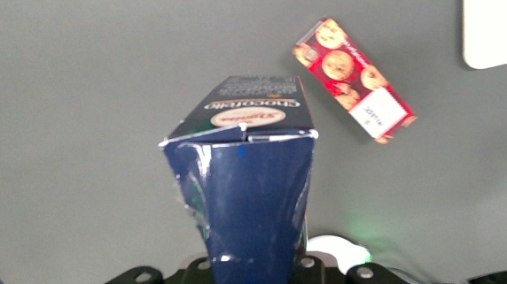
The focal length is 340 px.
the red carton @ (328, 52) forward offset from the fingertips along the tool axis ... 33.3 cm
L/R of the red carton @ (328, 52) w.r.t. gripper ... right
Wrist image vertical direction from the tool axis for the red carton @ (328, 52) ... up
